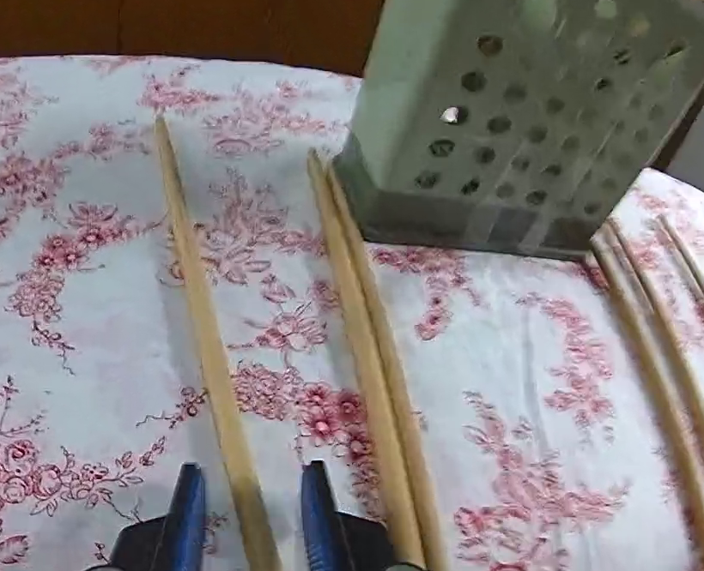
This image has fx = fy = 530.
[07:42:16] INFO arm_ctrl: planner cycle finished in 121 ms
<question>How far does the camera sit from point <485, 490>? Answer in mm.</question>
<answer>145</answer>
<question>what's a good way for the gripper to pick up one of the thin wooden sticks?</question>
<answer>pinch it gently across its middle</answer>
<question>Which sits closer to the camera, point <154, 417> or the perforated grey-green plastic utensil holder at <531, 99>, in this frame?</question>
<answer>point <154, 417></answer>
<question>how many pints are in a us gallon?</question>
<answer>8 pints</answer>
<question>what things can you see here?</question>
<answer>wooden sticks, a holder with holes, a floral tablecloth and gripper fingers</answer>
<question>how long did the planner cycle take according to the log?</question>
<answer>121 ms</answer>
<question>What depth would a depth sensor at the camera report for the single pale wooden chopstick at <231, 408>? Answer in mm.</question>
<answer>138</answer>
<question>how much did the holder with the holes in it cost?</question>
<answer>can't tell from a photo</answer>
